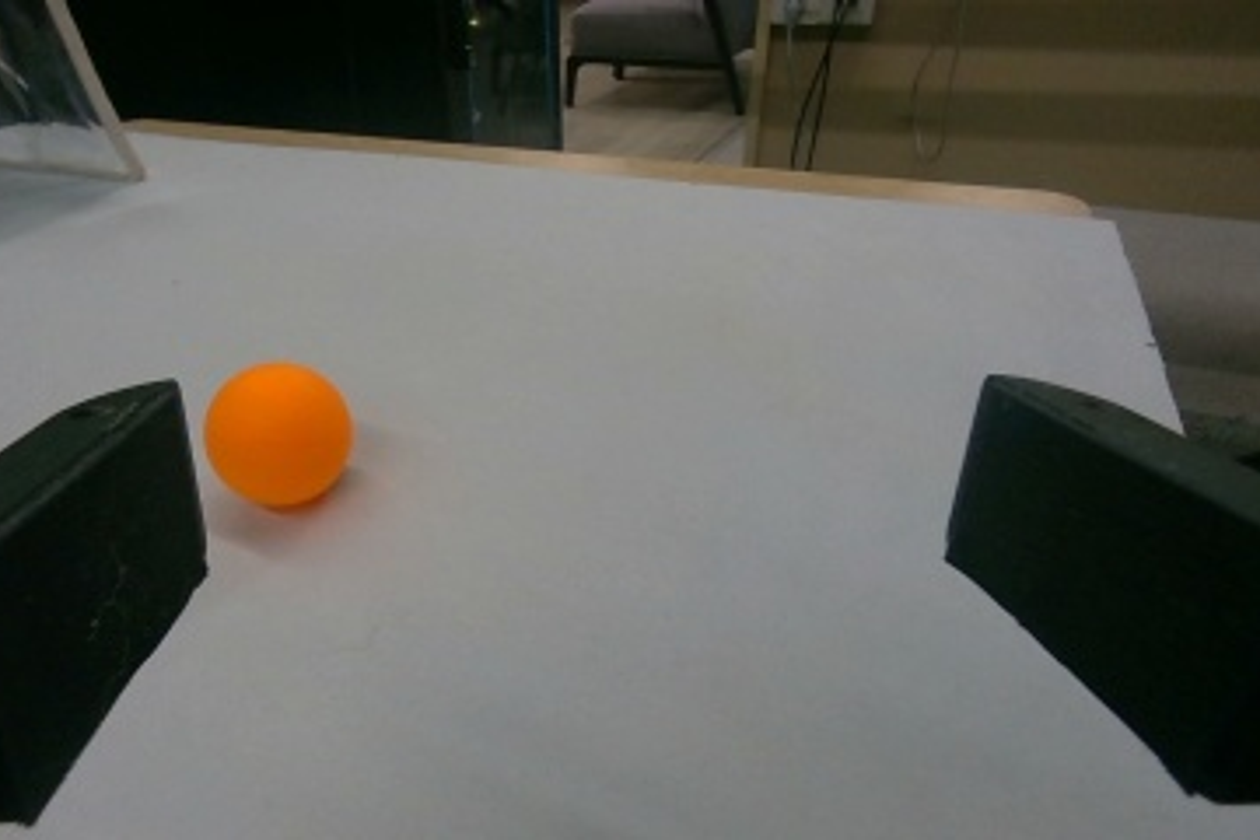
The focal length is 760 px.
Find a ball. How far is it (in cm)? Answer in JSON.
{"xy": [278, 432], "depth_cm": 20.0}
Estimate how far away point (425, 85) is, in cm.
164.1
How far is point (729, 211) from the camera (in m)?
0.390
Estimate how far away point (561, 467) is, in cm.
22.6
